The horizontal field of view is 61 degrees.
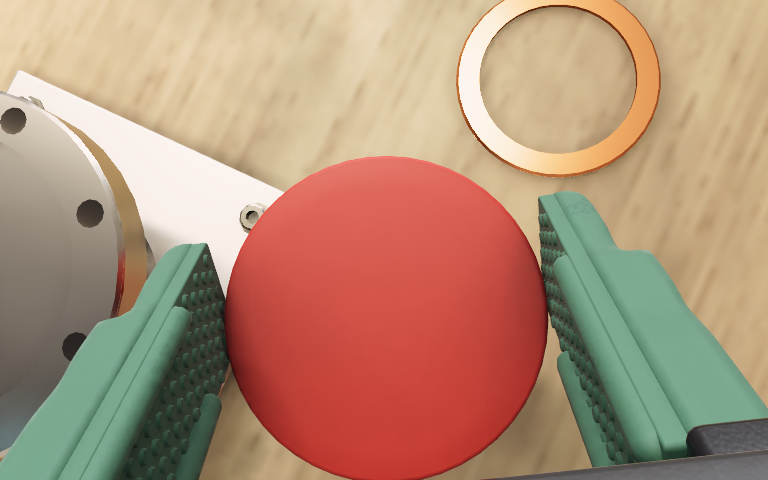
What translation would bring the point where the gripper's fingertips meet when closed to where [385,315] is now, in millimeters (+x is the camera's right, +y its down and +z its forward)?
(2, 10, -6)

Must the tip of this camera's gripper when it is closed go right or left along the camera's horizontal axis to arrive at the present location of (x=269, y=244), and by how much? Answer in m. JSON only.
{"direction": "left", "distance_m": 0.025}

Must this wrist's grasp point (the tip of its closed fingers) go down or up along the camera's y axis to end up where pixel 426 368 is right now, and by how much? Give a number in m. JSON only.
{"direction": "down", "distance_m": 0.021}

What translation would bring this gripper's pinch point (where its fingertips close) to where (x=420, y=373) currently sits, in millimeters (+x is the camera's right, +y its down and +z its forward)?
(9, 22, -9)

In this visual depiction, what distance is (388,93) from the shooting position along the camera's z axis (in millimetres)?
275

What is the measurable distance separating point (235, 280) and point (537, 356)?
0.071 m

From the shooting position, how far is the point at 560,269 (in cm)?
11.7

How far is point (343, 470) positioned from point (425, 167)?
2.77 inches

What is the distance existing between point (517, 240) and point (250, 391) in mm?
69

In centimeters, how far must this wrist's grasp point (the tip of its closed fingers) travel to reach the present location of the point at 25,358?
10.9

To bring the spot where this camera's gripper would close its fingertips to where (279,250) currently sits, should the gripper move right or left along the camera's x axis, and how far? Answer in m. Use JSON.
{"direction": "left", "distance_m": 0.023}

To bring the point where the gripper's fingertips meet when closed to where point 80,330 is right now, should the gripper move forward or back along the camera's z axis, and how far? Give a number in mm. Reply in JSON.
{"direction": "forward", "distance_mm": 30}

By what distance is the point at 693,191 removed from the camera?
25.8 centimetres

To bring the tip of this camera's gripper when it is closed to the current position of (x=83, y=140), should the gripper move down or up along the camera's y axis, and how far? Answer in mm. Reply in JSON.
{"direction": "up", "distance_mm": 37}

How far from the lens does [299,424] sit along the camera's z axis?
5.74 inches

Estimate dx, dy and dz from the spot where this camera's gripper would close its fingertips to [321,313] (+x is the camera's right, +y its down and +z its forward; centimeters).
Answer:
(-1.3, 0.9, -0.5)

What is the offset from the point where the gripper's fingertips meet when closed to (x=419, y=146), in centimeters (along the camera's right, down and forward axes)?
(1.6, -4.6, 11.7)

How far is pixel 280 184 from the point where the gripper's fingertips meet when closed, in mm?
132

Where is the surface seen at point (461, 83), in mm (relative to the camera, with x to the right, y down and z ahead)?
(32, -65, 270)

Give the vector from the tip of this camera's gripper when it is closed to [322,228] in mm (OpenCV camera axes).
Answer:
(-13, -10, -2)
